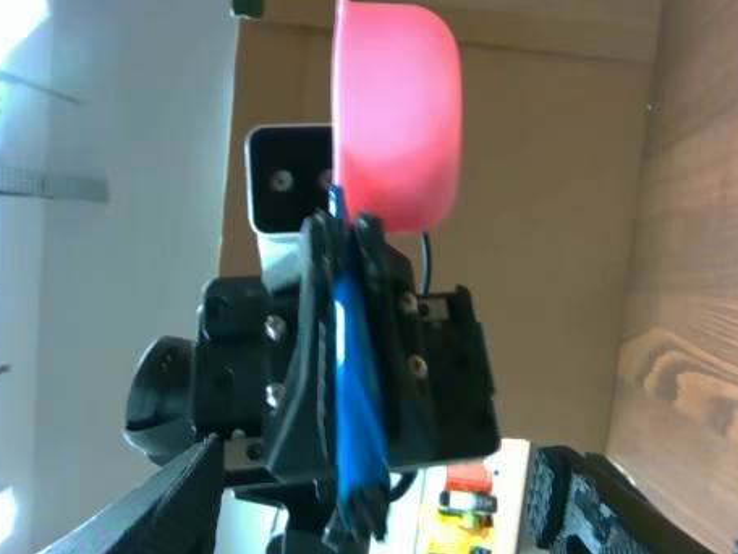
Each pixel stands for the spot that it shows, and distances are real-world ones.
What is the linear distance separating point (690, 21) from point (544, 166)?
0.291m

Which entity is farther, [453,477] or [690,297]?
[453,477]

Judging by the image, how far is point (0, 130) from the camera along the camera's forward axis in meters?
2.562

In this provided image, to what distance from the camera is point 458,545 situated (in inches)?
88.69

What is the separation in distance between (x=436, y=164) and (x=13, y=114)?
3128 millimetres

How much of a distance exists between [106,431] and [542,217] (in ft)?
9.062

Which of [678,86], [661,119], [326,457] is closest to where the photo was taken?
[326,457]

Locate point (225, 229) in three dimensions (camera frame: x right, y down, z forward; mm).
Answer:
(-263, -88, 976)

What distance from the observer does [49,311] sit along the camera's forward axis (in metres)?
2.864

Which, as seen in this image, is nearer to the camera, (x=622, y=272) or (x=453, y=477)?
(x=622, y=272)

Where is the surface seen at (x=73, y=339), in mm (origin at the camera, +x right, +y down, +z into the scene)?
(-1588, 336, 2862)

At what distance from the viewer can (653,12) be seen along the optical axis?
862mm

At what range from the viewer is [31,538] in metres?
3.015

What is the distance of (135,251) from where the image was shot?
276.2 centimetres

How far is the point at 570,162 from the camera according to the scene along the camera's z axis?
2.919 ft

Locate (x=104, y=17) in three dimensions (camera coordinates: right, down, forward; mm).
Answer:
(-1334, -1313, 2667)

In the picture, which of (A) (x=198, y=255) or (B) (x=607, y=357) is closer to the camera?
(B) (x=607, y=357)

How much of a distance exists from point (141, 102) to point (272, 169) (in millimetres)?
2859

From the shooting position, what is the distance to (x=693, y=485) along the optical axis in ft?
2.047

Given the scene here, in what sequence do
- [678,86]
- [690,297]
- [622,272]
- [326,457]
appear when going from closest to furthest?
[326,457], [690,297], [678,86], [622,272]

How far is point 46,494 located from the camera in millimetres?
2972

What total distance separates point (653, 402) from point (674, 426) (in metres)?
0.073

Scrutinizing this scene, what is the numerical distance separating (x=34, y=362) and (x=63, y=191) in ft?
3.152
